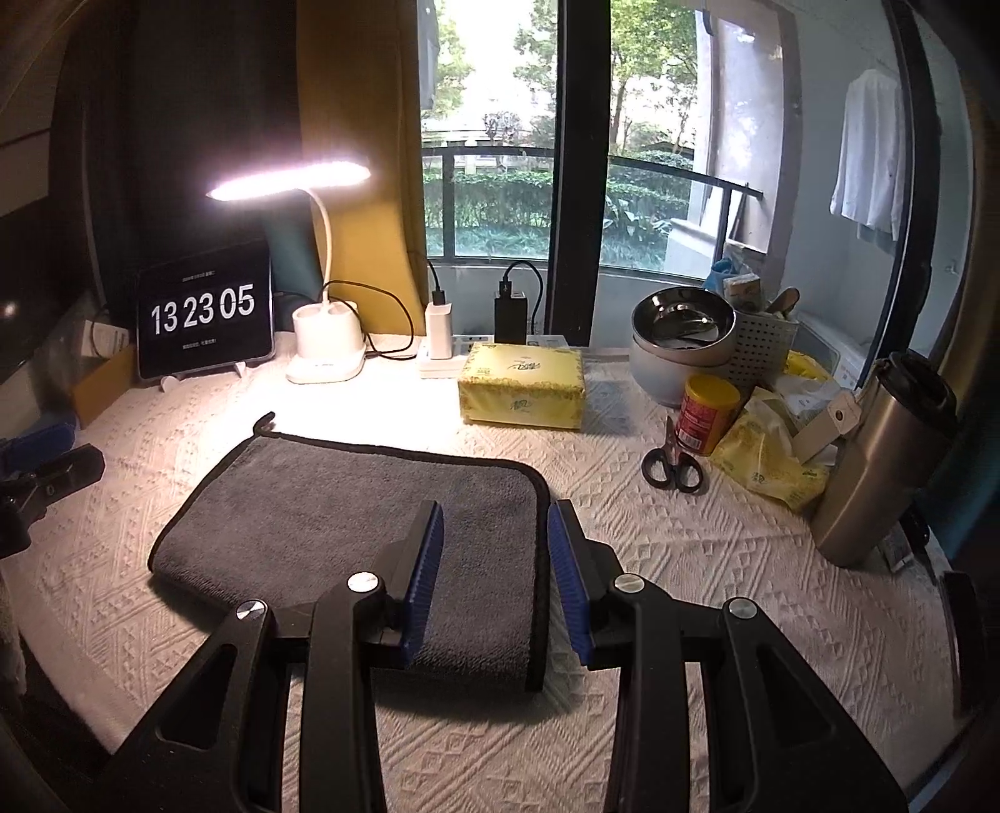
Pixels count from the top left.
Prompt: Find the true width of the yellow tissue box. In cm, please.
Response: 11.8

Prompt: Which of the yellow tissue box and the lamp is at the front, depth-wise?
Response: yellow tissue box

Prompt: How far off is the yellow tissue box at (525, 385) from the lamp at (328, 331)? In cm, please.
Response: 27.5

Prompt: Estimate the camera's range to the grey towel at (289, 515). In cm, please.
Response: 26.3

